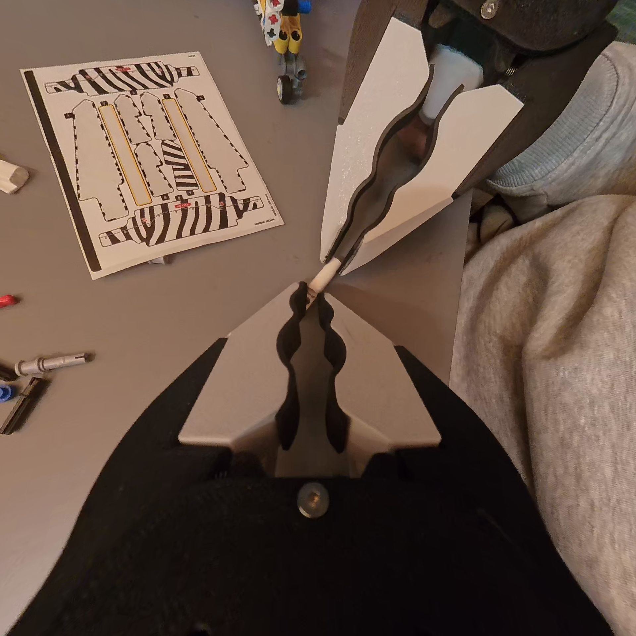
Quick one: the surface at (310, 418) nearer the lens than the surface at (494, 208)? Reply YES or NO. YES
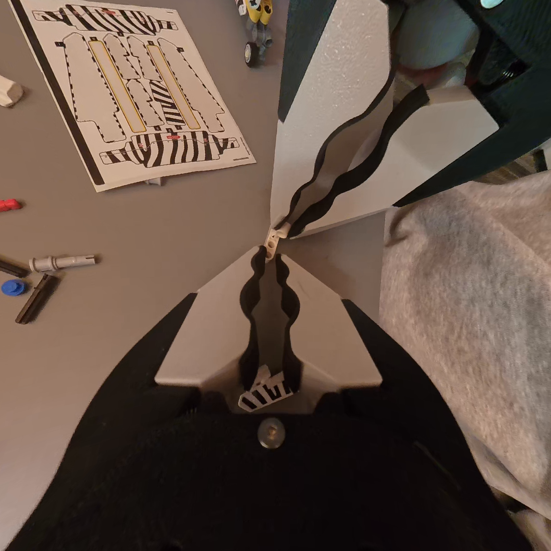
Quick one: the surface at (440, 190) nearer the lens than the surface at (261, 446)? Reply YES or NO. NO
